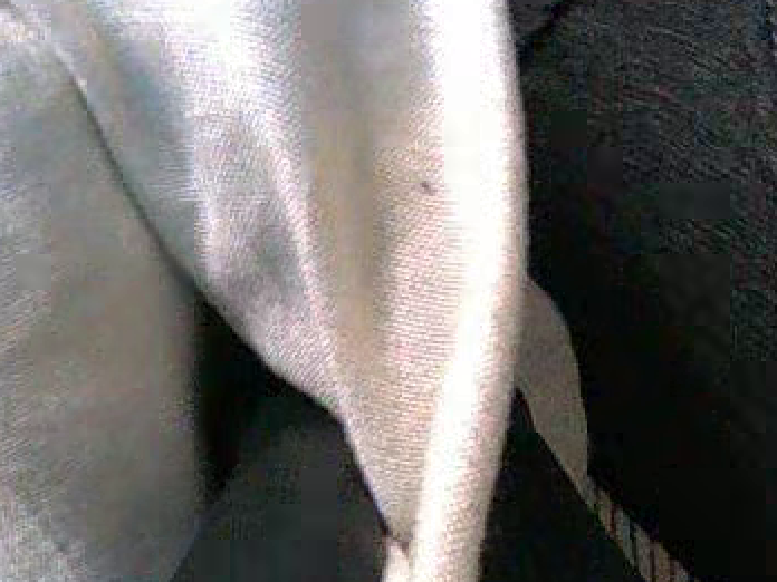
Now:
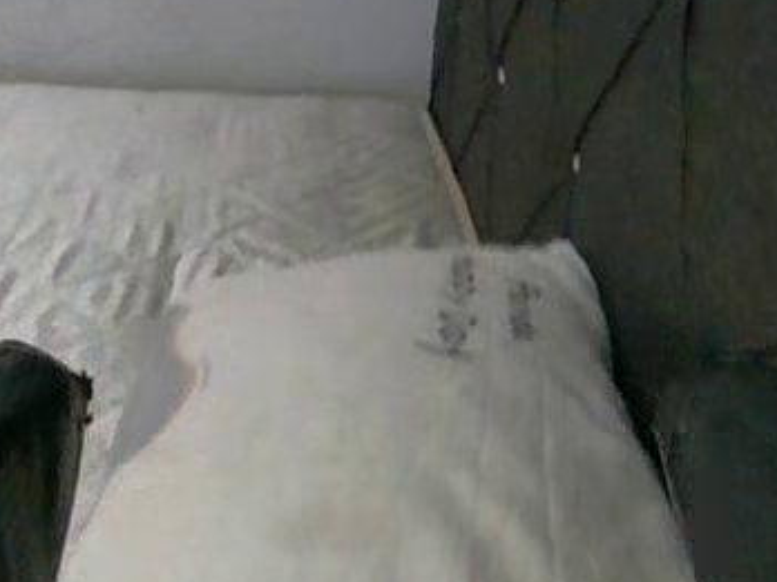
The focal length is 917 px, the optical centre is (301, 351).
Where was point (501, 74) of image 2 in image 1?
out of view
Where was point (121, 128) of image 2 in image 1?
out of view
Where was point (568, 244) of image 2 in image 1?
out of view
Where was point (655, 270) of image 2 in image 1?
out of view
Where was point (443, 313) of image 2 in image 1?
out of view
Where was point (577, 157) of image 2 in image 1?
out of view
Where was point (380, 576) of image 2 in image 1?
out of view
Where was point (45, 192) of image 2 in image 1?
out of view
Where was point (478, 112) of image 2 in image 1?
out of view
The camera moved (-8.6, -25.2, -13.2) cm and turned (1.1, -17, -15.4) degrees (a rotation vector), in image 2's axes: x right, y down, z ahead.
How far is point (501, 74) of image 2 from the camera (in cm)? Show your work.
Match in image 1: out of view, so can't triangulate
Estimated depth: about 92.1 cm
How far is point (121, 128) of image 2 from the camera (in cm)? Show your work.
Match in image 1: out of view, so can't triangulate
Estimated depth: about 122.0 cm
